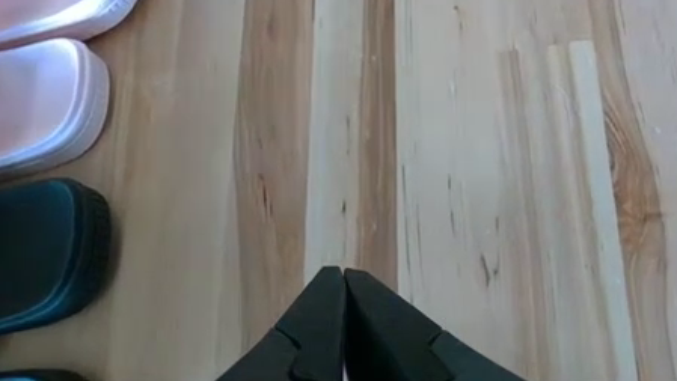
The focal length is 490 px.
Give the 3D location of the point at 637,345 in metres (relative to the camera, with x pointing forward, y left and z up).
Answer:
(0.188, -0.112, -0.059)

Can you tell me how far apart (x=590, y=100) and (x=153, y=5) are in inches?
10.19

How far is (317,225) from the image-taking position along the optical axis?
0.775ft

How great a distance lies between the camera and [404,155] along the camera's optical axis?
9.25 inches

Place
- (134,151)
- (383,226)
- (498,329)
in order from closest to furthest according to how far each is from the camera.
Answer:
1. (498,329)
2. (383,226)
3. (134,151)

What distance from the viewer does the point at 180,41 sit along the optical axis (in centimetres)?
29.5

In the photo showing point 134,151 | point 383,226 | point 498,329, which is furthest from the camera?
point 134,151

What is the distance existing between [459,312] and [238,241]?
111 millimetres

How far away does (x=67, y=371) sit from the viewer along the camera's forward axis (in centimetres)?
24.8

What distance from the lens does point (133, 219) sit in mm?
266

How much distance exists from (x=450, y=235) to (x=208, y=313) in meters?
0.12

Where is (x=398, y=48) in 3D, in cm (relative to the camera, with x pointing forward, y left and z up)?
(25.3, -3.0, 7.2)

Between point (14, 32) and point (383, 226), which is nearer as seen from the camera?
point (383, 226)

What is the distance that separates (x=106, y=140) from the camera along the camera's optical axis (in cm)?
28.8

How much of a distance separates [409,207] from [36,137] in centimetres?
21.8

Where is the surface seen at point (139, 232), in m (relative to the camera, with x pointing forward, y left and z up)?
(0.262, 0.110, -0.023)

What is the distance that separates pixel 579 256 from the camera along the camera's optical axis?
203mm

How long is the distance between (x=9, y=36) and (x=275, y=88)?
0.19 m

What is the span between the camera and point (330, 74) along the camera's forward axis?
25.9 centimetres

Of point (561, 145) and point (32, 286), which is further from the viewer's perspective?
point (32, 286)

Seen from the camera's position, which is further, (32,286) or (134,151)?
(134,151)

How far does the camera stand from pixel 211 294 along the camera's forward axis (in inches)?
9.44

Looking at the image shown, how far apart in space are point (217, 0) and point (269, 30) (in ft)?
0.15
